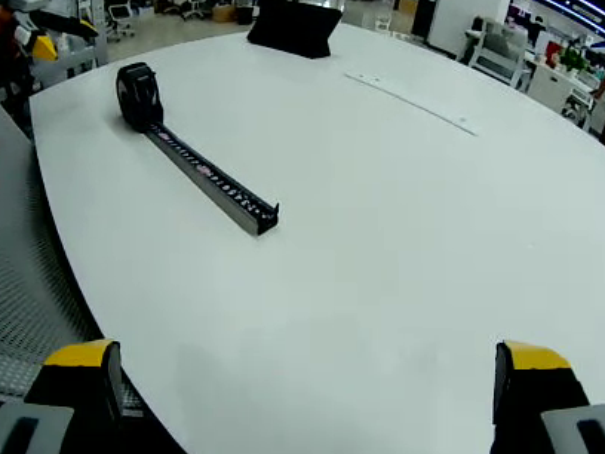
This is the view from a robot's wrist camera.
Point (506, 322) is at a depth of 23.9cm.
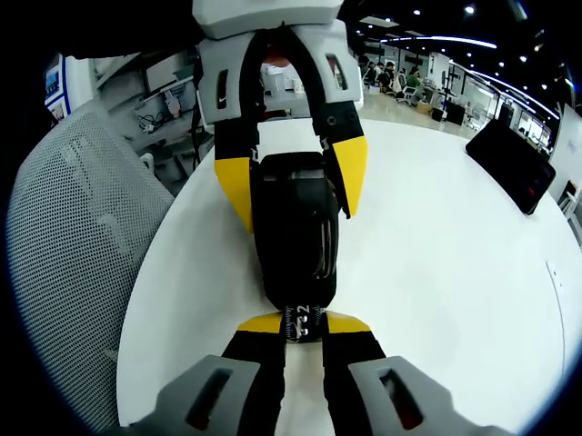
The case located at (296, 228) is at a depth of 9.0cm.
